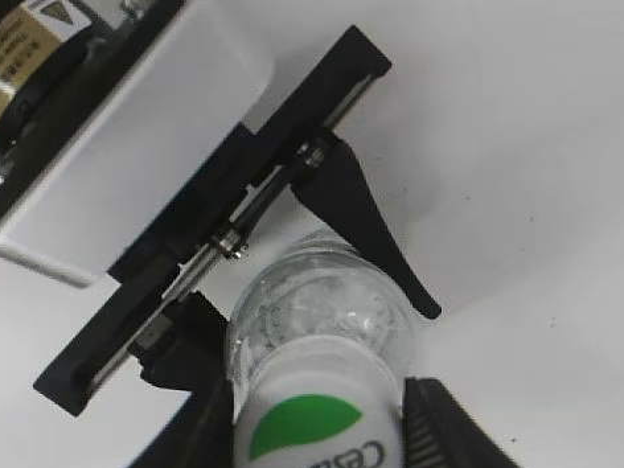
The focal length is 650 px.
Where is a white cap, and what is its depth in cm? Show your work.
Position in the image: (319, 442)
Opposite edges: (235, 436), (401, 436)
Span in the image = 401 − 235 = 166 px
Actual span ≈ 2.7 cm
Depth = focal length × actual span ÷ span in the image = 650 × 2.7 ÷ 166 = 10.6 cm
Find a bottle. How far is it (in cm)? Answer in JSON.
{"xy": [295, 310], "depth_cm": 15.9}
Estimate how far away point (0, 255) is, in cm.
12.5
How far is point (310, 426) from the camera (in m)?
0.10
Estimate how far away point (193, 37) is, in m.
0.12
